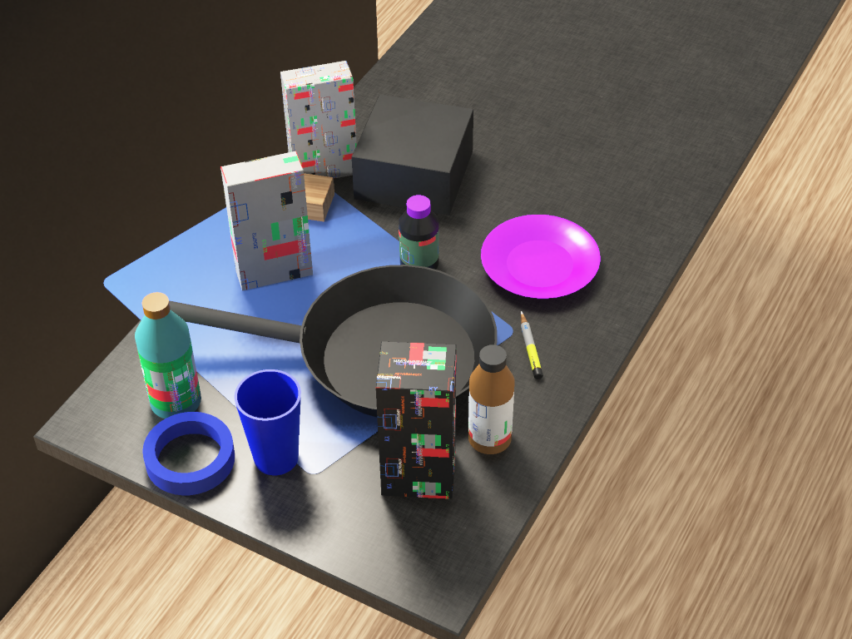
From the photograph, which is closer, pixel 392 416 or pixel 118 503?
pixel 392 416

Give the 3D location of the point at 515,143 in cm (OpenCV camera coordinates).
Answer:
(12.7, -25.1, 210.2)

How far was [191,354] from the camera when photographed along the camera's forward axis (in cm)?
171.8

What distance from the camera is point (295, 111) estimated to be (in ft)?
6.397

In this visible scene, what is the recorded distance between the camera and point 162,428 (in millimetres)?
1724

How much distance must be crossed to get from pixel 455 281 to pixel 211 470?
39.7 centimetres

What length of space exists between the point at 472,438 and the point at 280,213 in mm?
374

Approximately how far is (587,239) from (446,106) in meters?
0.281

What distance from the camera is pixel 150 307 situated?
1652 mm

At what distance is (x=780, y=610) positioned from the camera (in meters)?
2.492

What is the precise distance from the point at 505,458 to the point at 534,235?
1.213 feet

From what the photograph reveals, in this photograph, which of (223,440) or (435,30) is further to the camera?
(435,30)

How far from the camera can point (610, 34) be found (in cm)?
227.5

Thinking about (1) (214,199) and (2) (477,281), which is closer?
(2) (477,281)

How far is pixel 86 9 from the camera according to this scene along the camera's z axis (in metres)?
2.112

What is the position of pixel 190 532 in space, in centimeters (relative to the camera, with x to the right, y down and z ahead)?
(-41.6, 37.6, 261.0)

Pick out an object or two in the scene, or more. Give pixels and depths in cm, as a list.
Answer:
- pan [371, 319]: 186.5 cm

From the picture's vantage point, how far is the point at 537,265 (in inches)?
75.93
